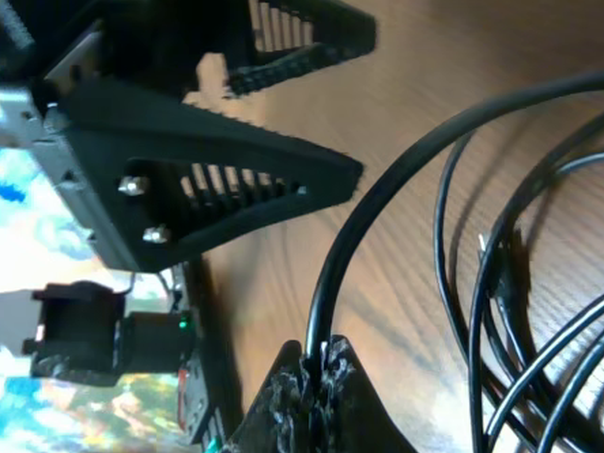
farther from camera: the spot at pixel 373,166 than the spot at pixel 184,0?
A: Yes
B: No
A

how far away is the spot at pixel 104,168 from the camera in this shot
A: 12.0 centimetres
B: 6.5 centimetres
A

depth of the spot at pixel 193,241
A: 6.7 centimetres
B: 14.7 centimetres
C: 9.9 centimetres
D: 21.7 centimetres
B

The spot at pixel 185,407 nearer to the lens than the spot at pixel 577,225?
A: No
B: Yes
A

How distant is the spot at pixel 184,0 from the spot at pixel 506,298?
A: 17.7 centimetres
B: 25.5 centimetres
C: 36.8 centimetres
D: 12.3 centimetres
A

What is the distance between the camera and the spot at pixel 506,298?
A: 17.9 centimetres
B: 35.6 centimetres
A

